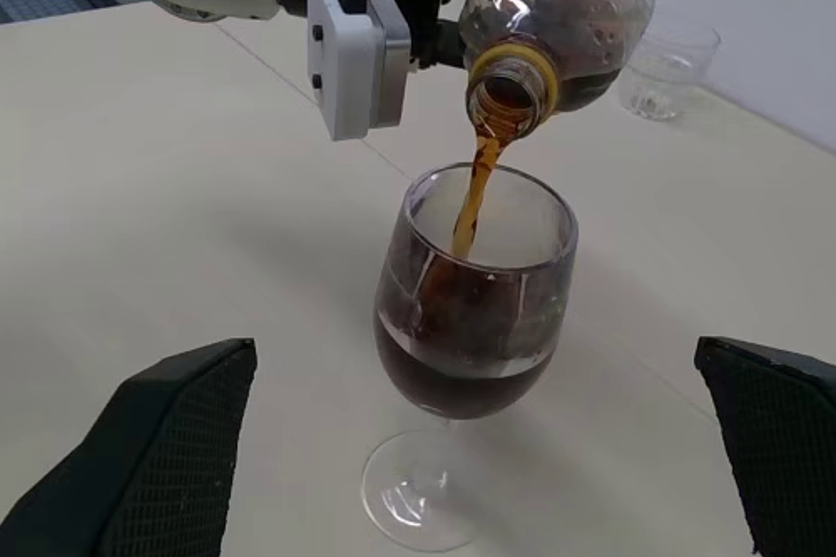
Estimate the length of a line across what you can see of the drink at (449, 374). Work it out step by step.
Real span: about 5.4 cm
Edges: (382, 359), (526, 392)
Span in pixels = sqrt((526 - 382)^2 + (392 - 359)^2) = 148 px
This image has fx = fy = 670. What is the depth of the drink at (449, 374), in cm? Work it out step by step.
Depth = focal length * real span / span in pixels = 670 * 5.4 / 148 = 24.4 cm
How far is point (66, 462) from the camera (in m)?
0.068
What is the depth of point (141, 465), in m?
0.065
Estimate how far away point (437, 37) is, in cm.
26.9
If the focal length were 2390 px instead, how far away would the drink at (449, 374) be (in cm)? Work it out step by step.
Depth = focal length * real span / span in pixels = 2390 * 5.4 / 148 = 87.2 cm
